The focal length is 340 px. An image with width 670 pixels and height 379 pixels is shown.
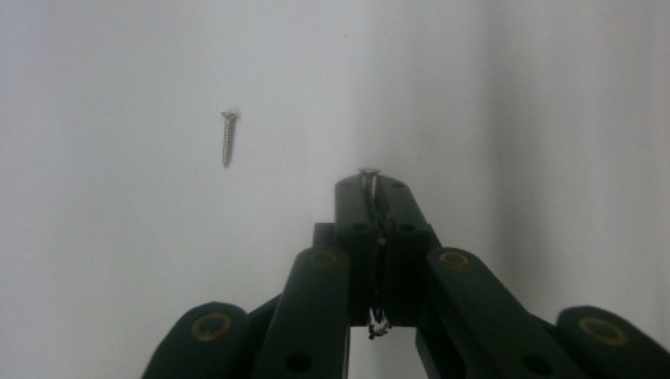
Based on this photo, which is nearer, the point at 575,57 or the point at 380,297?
the point at 380,297

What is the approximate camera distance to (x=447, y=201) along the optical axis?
0.16m

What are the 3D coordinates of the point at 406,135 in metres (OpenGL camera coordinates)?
(0.034, 0.025, -0.161)

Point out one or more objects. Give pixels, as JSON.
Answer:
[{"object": "small silver screw", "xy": [367, 171]}]

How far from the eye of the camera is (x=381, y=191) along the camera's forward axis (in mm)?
98

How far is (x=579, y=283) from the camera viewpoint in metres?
0.17

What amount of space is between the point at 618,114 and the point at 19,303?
0.968 ft

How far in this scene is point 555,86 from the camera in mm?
163

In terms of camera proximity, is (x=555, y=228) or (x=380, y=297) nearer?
(x=380, y=297)

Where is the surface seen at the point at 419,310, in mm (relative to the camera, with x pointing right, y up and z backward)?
(19, -27, -77)

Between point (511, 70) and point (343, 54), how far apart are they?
0.08 m

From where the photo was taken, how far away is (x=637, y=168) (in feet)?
0.54

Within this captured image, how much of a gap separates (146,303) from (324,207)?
0.310ft

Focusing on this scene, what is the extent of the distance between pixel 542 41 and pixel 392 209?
0.14 m

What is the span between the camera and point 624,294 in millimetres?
168

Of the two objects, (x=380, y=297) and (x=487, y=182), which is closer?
(x=380, y=297)

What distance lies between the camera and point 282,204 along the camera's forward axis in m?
0.16

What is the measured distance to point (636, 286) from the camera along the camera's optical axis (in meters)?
0.17
